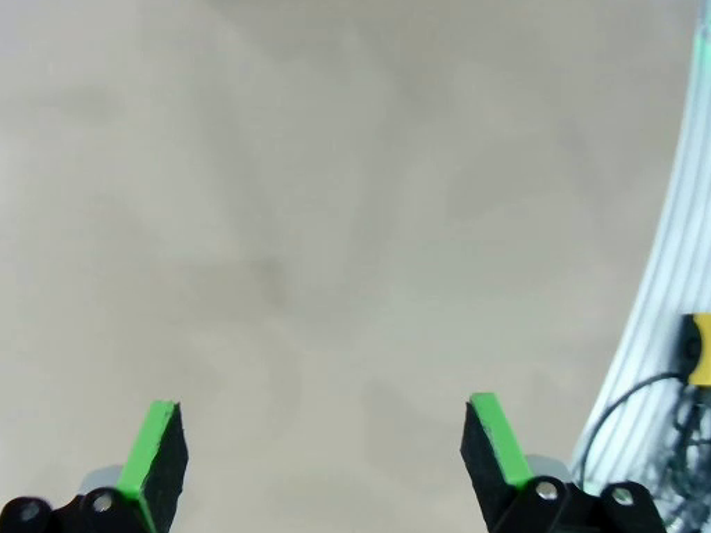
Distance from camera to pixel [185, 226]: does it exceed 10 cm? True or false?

true

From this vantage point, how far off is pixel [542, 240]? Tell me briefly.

Seen from the camera, pixel [542, 240] lies at a depth of 30 cm.

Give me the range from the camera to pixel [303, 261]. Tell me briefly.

Pixel [303, 261] appears at a camera distance of 27 cm.

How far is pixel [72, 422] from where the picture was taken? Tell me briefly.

The range from the camera to pixel [72, 422] is 25 cm.

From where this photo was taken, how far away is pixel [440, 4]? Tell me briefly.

Pixel [440, 4] is at a depth of 28 cm.

